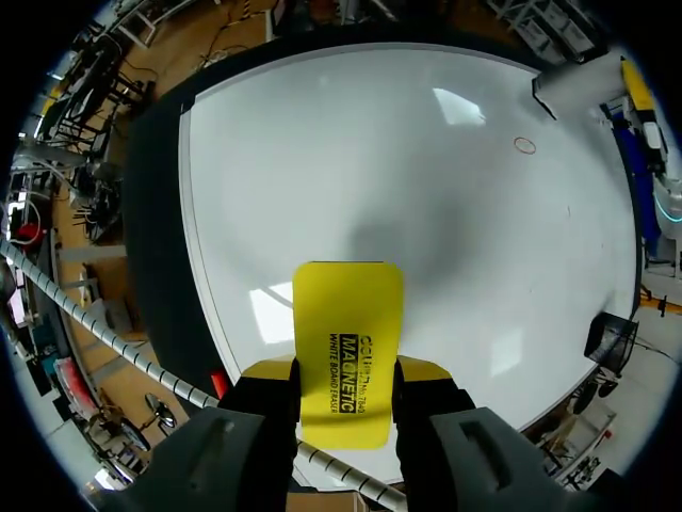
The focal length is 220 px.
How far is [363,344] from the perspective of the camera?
0.297ft

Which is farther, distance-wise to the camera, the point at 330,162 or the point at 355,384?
the point at 330,162

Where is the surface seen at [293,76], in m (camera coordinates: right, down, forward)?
(-0.056, -0.194, 0.171)

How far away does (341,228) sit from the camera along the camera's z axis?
0.18 metres

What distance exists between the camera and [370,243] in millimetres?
185

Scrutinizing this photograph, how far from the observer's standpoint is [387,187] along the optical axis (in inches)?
7.12

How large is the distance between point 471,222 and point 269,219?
0.597ft

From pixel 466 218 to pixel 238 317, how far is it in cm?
23.1

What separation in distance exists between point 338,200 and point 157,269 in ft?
0.71

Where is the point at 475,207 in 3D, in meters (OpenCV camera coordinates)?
(0.121, -0.050, 0.182)

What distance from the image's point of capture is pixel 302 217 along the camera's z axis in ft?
0.60

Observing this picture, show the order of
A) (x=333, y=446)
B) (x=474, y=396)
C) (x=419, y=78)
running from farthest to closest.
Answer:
1. (x=474, y=396)
2. (x=419, y=78)
3. (x=333, y=446)

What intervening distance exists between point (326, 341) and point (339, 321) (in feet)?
0.04

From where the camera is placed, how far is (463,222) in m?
0.18

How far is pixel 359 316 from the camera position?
91 mm

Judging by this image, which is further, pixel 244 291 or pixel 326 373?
pixel 244 291

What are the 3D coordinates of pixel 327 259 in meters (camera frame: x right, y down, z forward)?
(-0.016, -0.001, 0.186)

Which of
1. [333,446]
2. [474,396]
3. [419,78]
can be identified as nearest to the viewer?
[333,446]

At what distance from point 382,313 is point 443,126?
19.2 cm

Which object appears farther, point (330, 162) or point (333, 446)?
point (330, 162)

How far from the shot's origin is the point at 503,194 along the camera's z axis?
7.09 inches

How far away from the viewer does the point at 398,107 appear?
0.572 feet

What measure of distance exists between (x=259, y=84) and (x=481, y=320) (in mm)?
337
